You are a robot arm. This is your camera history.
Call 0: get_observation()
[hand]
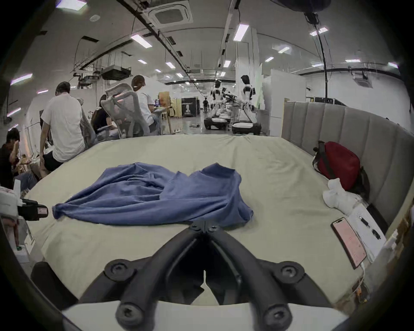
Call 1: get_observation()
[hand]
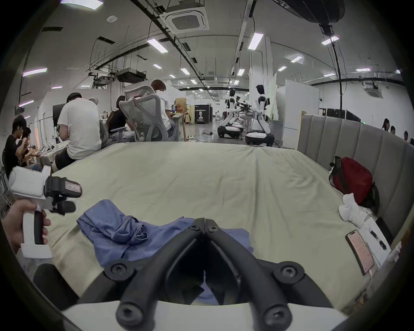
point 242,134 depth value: 376 centimeters.
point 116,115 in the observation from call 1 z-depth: 139 centimeters.
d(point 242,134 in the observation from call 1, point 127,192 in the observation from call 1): 382 centimeters.
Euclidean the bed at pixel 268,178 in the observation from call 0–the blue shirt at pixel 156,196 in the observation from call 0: 38 centimeters.
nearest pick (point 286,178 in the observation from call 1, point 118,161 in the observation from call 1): Point 286,178 in the observation from call 1.
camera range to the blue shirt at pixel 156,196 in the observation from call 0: 31 centimeters.
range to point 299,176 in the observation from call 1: 49 centimeters.
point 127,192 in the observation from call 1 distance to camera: 38 centimeters.
